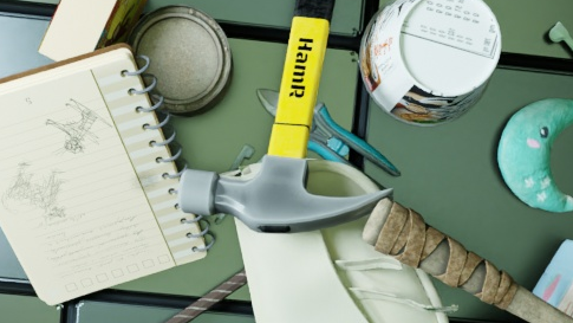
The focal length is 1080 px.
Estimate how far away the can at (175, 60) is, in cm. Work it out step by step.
Edges: (155, 9), (210, 106)
Actual size ≈ 9.7 cm
Size in the image = √((210 − 155)² + (106 − 9)²) = 112 px
Distance = focal length × actual size / size in the image = 1080 × 9.7 / 112 = 93.5 cm
